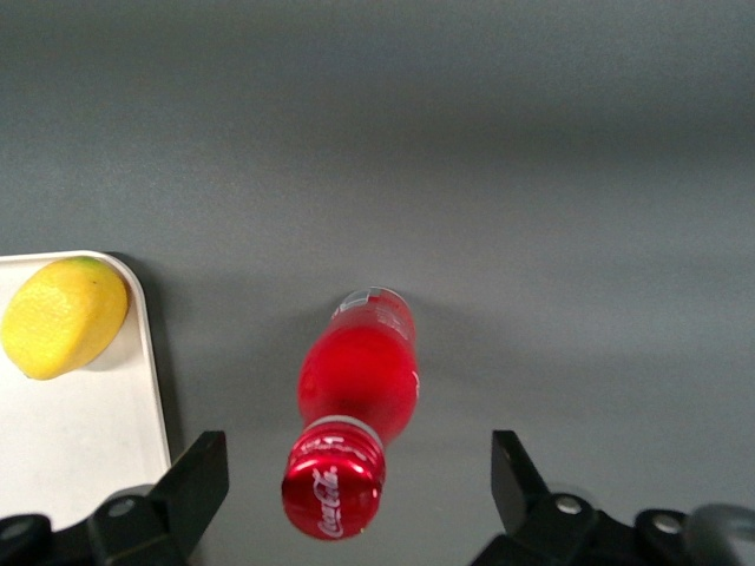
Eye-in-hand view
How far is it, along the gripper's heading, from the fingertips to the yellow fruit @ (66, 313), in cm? 9.5
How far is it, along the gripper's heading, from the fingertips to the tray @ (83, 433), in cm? 14.8
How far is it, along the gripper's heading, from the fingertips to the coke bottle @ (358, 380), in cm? 1.3
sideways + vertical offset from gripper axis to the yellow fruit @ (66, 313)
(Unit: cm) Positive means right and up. (-16.4, 2.5)
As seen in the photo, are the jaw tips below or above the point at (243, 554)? above
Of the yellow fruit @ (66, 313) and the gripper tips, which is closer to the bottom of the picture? the gripper tips
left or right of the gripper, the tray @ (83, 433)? left
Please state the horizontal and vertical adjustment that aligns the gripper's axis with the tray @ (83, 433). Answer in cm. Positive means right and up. (-19.9, -7.0)
